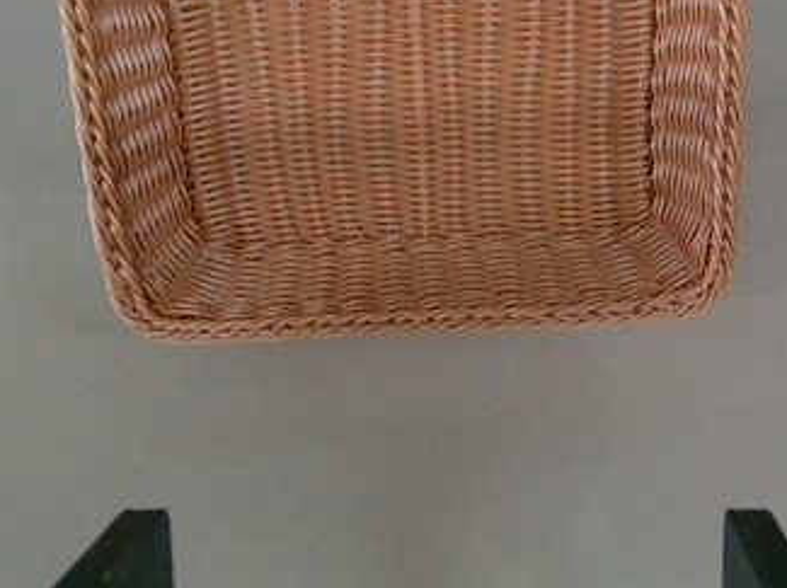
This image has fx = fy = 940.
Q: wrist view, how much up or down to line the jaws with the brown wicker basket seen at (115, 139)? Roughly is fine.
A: About 0.05 m up.
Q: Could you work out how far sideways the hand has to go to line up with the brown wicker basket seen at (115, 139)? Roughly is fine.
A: It comes to 0.20 m left.
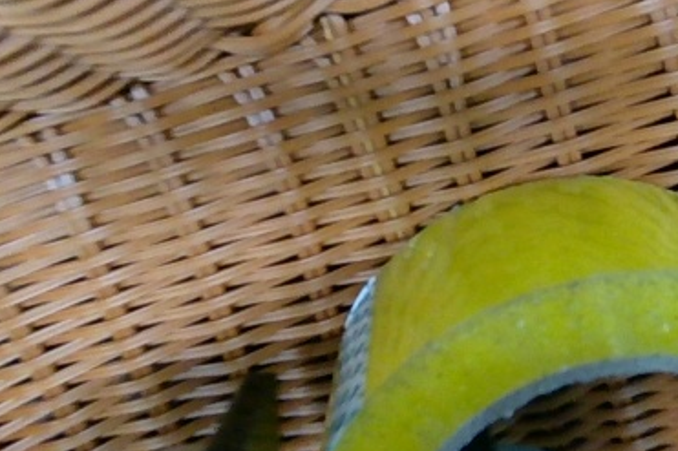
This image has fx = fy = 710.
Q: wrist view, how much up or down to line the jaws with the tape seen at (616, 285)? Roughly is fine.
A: About 0.05 m up.
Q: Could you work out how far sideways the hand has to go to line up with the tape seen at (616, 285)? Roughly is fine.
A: It comes to 0.04 m right.
